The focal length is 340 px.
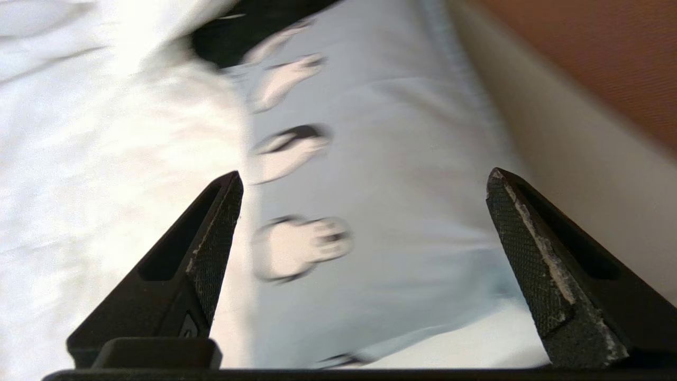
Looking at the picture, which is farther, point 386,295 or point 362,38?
point 362,38

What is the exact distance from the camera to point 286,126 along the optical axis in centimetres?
43.0

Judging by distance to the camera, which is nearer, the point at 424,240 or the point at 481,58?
the point at 424,240

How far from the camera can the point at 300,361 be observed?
35.9cm

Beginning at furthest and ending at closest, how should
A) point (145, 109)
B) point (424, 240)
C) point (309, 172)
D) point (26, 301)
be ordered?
point (145, 109) > point (26, 301) > point (309, 172) > point (424, 240)

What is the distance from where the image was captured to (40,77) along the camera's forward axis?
94.5cm

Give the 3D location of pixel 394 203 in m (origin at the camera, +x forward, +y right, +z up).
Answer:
(0.323, 0.051, -0.011)

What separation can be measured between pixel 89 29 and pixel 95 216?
0.555m

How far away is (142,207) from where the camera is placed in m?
0.612

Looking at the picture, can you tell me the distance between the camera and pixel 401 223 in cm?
31.5

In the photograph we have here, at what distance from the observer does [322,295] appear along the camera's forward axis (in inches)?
12.94

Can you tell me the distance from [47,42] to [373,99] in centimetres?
99.6

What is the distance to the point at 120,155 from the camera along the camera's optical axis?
2.295 ft

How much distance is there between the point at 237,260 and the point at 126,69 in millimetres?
656

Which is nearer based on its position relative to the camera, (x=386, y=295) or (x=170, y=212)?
(x=386, y=295)

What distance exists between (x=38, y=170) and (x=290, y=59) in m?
0.667

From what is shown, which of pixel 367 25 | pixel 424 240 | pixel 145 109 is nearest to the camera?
pixel 424 240

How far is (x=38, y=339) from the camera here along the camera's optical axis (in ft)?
1.736

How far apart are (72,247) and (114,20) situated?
511 mm

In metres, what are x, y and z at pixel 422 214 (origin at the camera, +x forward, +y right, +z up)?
(0.312, 0.075, -0.020)

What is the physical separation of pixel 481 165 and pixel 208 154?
498 mm

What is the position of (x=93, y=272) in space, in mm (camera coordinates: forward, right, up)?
(567, -418, -136)

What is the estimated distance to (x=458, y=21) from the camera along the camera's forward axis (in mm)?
510
